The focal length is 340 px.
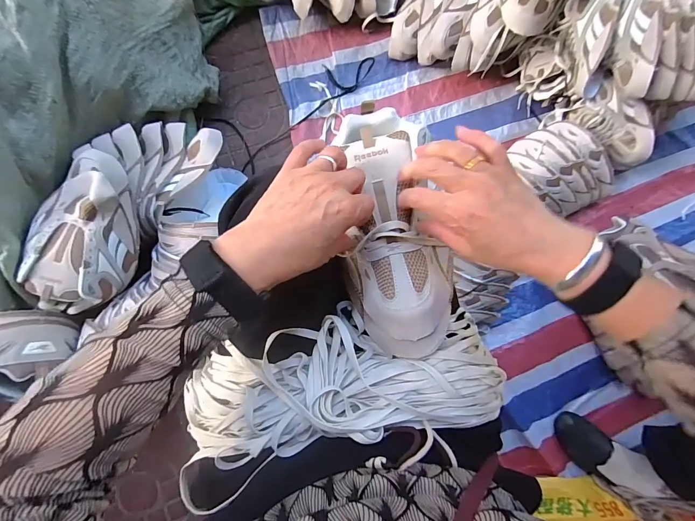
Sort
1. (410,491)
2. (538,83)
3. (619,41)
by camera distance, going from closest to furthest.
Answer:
(410,491)
(619,41)
(538,83)

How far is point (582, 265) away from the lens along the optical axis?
25.4cm

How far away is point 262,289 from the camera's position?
0.236 metres

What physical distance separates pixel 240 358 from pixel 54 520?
6.89 inches

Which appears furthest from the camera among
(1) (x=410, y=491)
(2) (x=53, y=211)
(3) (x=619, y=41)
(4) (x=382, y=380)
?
(3) (x=619, y=41)

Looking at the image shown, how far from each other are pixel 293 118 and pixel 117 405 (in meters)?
0.783

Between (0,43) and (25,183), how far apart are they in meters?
0.199

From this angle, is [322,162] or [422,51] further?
[422,51]

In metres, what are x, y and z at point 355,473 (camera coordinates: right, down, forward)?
(0.006, 0.178, 0.285)

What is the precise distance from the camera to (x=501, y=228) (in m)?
0.266

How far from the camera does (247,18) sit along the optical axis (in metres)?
0.889

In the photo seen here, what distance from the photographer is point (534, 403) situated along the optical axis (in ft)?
2.651

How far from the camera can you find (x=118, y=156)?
0.628m

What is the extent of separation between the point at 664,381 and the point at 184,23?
94.9cm

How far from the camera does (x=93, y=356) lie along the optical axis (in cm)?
19.8

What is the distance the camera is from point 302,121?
842 mm

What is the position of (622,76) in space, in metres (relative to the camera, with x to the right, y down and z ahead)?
(0.596, -0.400, 0.738)

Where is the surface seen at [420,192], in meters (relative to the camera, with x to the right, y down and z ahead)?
(0.063, -0.059, 0.293)

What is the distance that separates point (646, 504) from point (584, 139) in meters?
0.798

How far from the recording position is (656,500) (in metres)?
0.700

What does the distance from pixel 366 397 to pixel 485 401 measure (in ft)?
0.443

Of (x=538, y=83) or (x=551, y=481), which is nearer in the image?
(x=551, y=481)

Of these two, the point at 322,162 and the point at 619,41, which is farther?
the point at 619,41
